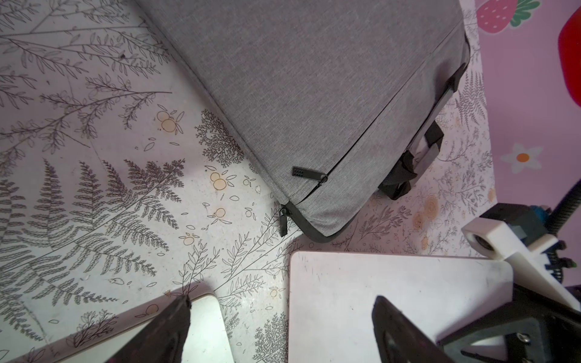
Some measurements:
### depth of the larger dark grey bag near <329, 81>
(Unit: cm) Roughly is fine. Number only.
19

### lateral offset of the larger dark grey bag near <329, 81> from the gripper fingers? (Unit: cm) Roughly is fine. Number only. Count right as positive.
4

### Relative to the claw's center line in the wrist camera, how far up or down is the larger dark grey bag near <329, 81>? (Unit: cm) Roughly is fine. Number only. Positive means down.
-9

